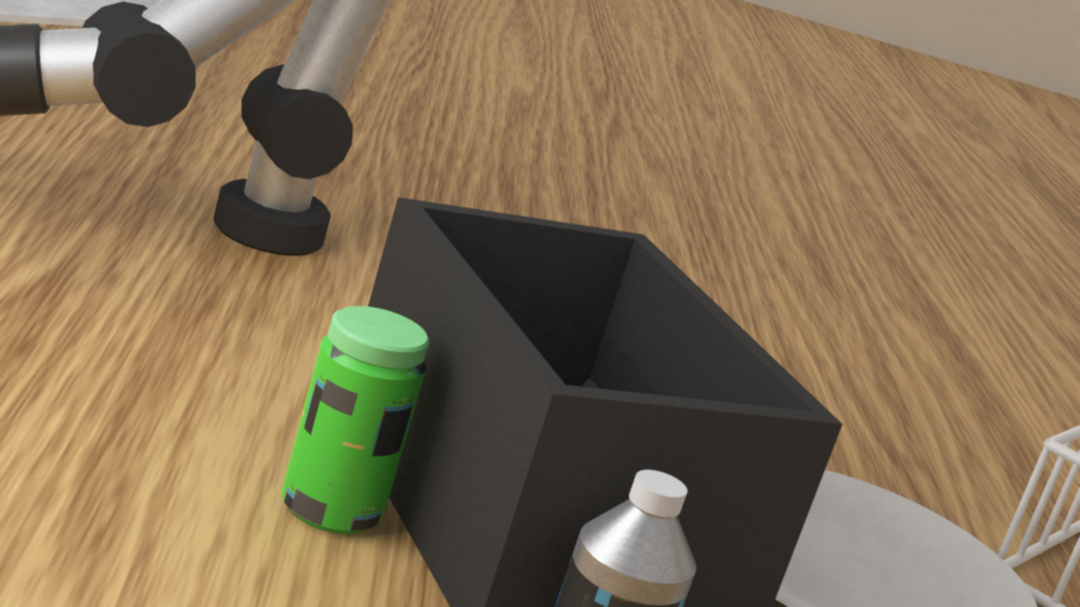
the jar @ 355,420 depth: 4 ft.
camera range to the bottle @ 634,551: 3 ft.
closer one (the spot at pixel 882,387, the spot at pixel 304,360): The spot at pixel 304,360.
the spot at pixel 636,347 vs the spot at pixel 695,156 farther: The spot at pixel 695,156.
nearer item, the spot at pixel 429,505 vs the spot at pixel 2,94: The spot at pixel 429,505.
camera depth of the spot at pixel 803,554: 4 ft.
